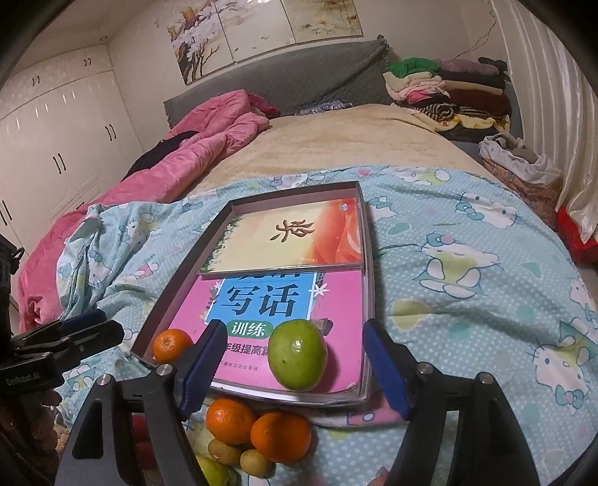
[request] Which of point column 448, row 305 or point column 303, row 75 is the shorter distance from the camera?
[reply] Point column 448, row 305
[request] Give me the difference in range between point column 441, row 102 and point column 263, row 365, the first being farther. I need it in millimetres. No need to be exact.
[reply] 760 mm
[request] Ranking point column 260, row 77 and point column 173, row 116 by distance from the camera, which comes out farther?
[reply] Point column 173, row 116
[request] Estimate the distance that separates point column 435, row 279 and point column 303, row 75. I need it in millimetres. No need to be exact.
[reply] 1960 mm
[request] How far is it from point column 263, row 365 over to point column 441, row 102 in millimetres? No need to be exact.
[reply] 1593 mm
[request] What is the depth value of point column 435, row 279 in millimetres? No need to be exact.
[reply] 182 mm
